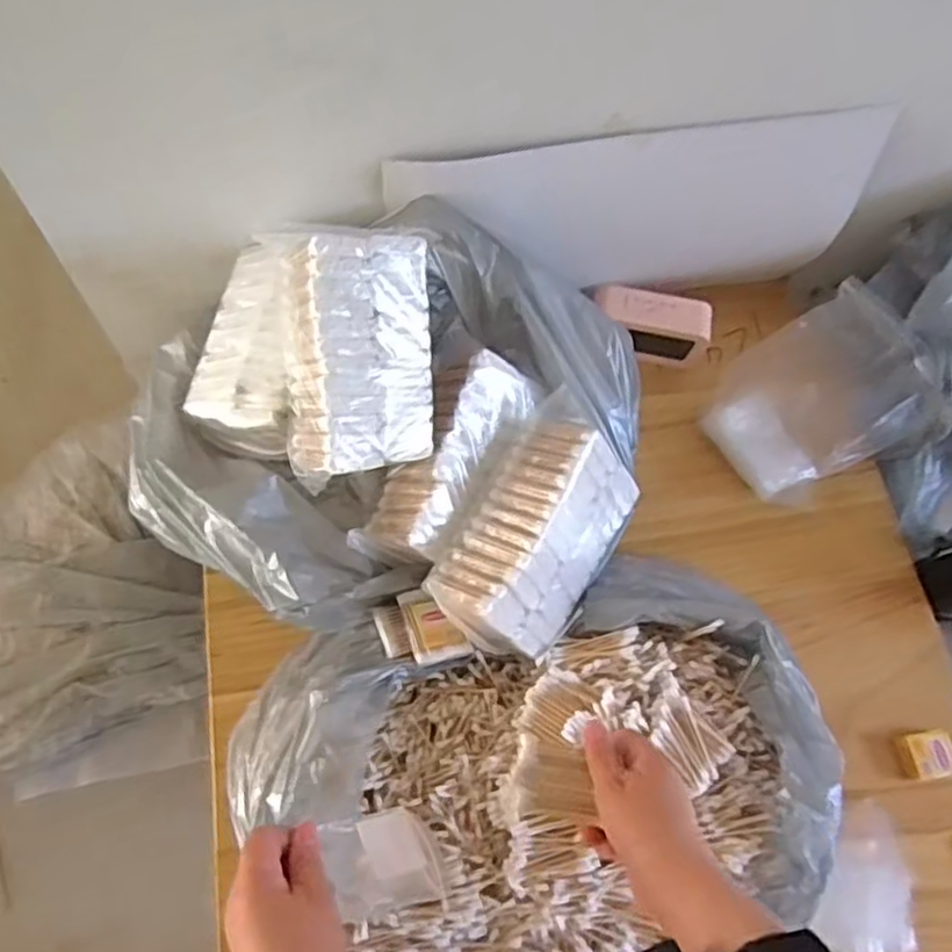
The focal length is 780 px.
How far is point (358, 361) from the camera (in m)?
0.670
